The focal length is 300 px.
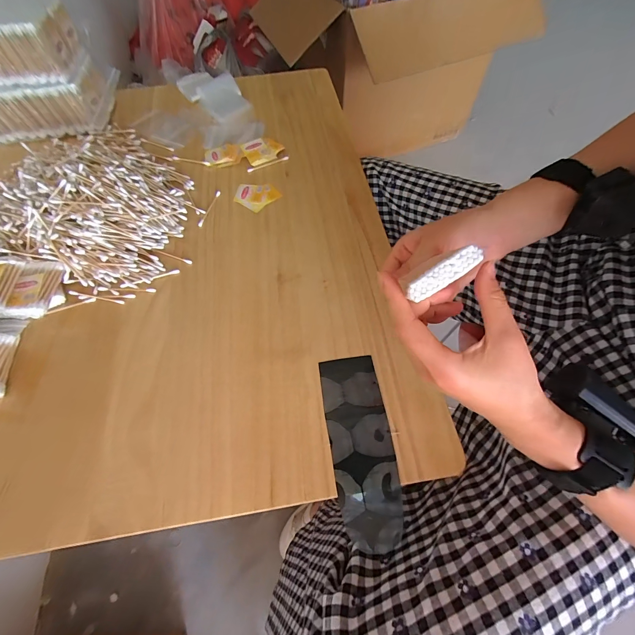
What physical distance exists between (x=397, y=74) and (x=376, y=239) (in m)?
1.233

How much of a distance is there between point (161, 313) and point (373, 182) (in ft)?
1.225

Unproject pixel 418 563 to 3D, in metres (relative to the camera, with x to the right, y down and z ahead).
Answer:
(0.084, 0.205, 0.254)

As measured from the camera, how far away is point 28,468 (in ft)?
0.976

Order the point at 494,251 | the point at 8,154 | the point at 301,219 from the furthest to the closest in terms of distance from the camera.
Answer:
the point at 8,154
the point at 301,219
the point at 494,251

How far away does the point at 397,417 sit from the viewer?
311 mm

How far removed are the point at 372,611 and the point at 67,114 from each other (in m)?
0.804

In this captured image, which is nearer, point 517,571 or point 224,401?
point 517,571

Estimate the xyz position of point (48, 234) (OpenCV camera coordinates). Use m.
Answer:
(-0.323, -0.100, 0.366)

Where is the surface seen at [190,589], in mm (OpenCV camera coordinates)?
(-273, 583, 654)

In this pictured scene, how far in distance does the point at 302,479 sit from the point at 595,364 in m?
0.317

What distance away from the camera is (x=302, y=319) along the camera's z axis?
367mm

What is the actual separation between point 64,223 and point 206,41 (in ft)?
4.819

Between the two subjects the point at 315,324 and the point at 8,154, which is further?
the point at 8,154

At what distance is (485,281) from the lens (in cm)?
21.7

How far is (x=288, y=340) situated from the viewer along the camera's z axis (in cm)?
35.3

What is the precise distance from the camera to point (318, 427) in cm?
30.8

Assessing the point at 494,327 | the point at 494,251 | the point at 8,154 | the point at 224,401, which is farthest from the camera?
the point at 8,154

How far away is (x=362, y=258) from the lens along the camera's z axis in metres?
0.410

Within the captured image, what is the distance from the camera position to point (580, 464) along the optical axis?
21.5 cm

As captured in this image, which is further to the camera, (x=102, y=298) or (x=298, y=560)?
(x=298, y=560)

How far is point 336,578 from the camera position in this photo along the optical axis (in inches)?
10.75

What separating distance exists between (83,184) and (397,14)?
45.28 inches
